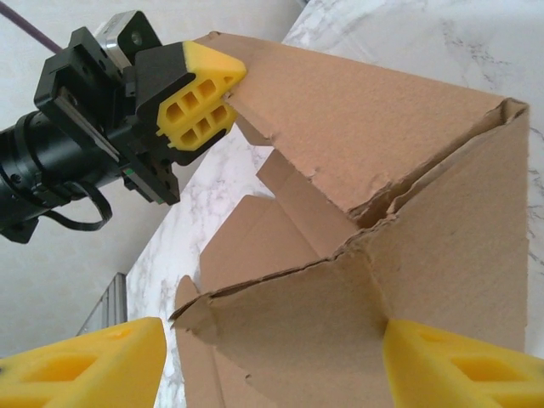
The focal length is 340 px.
[request] Verify: TCP axis passes within 0.026m of the cardboard at <395, 170>. Yes or no?
[reply] No.
[request] Give the two-axis move, ignoring depth, that centers the gripper on the marble at <477, 44>.
[reply] 0.171m to the right and 0.080m up.
[request] Forward gap along the tool axis between gripper tips and the cardboard at <395, 170>?
[reply] Around 0.011m forward.
